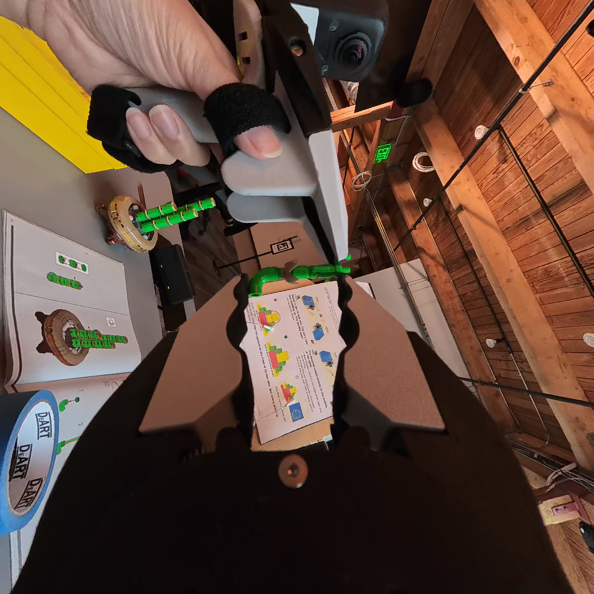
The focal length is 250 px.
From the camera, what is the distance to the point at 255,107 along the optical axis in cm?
11.7

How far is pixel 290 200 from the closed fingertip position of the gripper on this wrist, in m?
0.049

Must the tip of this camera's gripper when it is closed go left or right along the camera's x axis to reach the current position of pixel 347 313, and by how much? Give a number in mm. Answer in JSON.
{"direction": "right", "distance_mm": 22}

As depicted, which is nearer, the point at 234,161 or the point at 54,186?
the point at 234,161

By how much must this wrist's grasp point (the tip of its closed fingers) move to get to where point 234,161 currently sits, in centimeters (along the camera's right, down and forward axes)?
(-3.0, -5.6, -2.6)

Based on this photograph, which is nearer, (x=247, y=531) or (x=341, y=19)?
(x=247, y=531)

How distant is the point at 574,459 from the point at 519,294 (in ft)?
6.180

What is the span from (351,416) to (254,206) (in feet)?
0.434

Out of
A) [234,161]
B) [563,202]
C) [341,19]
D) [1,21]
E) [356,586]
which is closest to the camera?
[356,586]

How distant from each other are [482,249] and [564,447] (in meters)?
2.491

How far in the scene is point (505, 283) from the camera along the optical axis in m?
2.764

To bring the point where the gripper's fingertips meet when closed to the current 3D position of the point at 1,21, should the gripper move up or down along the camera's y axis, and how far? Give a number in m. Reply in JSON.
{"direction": "up", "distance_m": 0.257}

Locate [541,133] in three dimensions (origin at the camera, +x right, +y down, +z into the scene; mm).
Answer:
(2162, -1448, 2204)

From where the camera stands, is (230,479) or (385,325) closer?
(230,479)

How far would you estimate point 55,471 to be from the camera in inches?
10.05

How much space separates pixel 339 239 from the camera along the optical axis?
0.135 m

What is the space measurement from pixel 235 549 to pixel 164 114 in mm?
174

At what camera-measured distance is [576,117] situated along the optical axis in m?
1.799

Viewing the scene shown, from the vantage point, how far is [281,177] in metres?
0.129

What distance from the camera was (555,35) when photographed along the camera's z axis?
75.86 inches

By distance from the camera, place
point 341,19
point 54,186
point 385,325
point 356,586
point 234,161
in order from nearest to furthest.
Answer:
1. point 356,586
2. point 385,325
3. point 234,161
4. point 341,19
5. point 54,186

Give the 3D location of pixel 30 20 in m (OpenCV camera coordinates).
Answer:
(-0.122, -0.127, 0.114)

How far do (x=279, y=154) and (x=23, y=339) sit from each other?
0.324 meters

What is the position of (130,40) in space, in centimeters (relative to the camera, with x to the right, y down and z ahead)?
(-7.4, -11.4, 11.1)

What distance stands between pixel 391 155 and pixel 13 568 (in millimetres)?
5127

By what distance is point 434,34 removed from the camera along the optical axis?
102.06 inches

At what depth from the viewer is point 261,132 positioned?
4.77 inches
